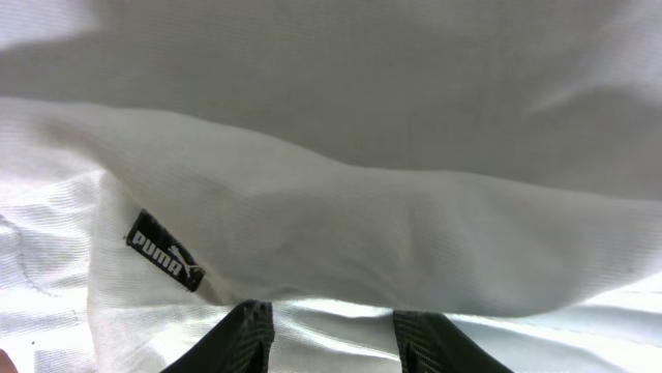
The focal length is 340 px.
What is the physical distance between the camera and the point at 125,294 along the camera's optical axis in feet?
0.340

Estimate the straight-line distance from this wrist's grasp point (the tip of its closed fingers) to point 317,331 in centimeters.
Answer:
1.8

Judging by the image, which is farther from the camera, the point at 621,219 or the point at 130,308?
the point at 130,308

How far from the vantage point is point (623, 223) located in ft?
0.274

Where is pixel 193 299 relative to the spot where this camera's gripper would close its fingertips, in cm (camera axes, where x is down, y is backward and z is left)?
(0.1, -0.9, 4.3)

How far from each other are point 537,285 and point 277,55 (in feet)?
0.297

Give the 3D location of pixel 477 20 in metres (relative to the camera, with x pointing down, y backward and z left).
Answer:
(-0.038, -0.076, -0.033)

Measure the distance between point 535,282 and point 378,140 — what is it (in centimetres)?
5.7

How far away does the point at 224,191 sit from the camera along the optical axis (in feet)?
0.285

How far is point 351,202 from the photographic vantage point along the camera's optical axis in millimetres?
88

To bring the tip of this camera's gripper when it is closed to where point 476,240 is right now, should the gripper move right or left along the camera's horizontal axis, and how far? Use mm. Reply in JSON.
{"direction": "right", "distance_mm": 38}

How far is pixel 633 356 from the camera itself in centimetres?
10.5

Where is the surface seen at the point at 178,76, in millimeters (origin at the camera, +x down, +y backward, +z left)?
(-28, -85, 39)

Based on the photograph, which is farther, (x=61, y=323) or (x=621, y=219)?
(x=61, y=323)

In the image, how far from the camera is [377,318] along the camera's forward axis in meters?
0.105

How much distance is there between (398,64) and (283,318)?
80 mm

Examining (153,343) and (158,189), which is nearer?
(158,189)

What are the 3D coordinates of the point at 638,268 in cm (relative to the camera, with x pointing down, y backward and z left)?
(2.1, -8.4, -7.7)

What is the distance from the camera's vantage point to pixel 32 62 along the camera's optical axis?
0.262 ft

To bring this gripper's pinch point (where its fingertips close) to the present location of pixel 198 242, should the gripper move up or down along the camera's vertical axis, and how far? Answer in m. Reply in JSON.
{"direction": "up", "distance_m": 0.018}

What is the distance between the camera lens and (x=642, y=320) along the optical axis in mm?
96

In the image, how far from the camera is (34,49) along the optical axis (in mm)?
79

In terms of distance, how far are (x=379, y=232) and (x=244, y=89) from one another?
5.1cm

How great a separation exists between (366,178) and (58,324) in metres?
0.113
